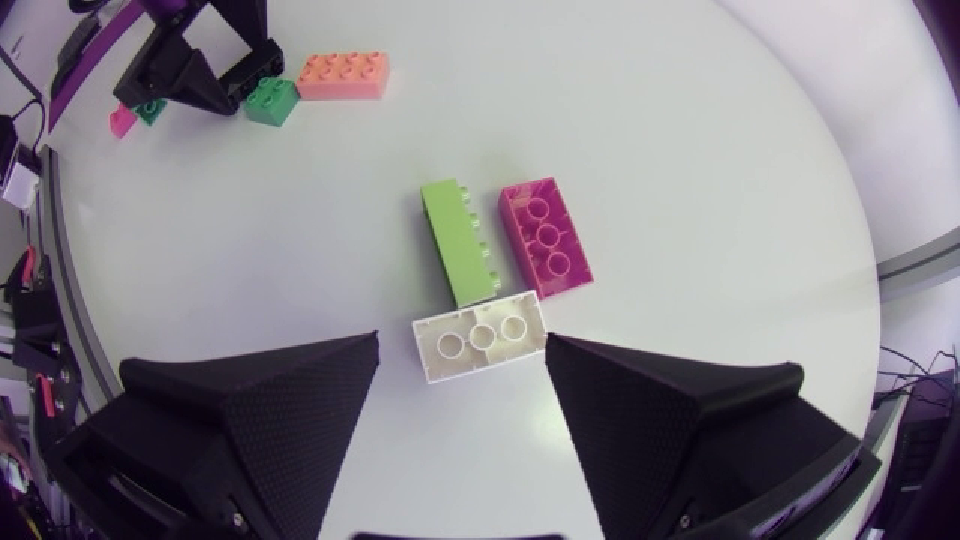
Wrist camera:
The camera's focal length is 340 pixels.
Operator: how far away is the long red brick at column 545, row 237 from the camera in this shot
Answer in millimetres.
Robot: Relative to the camera, the long red brick at column 545, row 237 sits at a depth of 183 mm.
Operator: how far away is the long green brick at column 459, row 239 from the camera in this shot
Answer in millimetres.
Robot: Relative to the camera, the long green brick at column 459, row 239 sits at a depth of 164 mm.
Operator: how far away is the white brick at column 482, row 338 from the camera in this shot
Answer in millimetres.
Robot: Relative to the camera, the white brick at column 482, row 338 sits at a depth of 163 mm.
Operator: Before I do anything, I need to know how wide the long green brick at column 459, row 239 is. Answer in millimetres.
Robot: The long green brick at column 459, row 239 has a width of 21 mm.
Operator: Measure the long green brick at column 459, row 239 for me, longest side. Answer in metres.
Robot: Measured along its longest side, the long green brick at column 459, row 239 is about 0.063 m.
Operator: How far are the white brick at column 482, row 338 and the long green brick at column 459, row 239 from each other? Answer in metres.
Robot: The real-world distance between the white brick at column 482, row 338 and the long green brick at column 459, row 239 is approximately 0.049 m.
